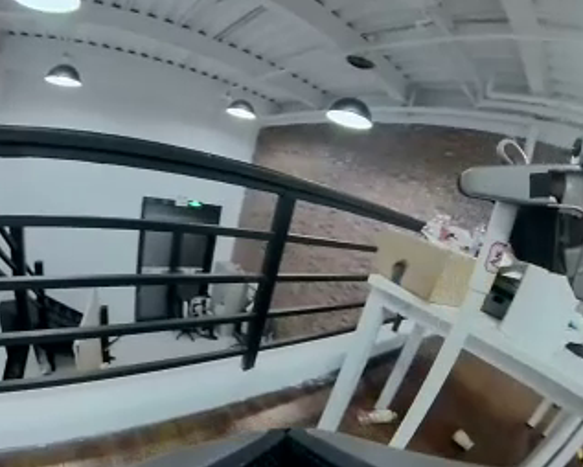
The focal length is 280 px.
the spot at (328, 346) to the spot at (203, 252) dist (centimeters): 595.7
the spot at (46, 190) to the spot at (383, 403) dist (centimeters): 605.4
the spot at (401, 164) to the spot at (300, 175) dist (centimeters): 216.6
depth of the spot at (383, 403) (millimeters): 1197
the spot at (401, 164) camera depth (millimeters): 4013
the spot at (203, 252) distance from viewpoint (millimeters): 6934
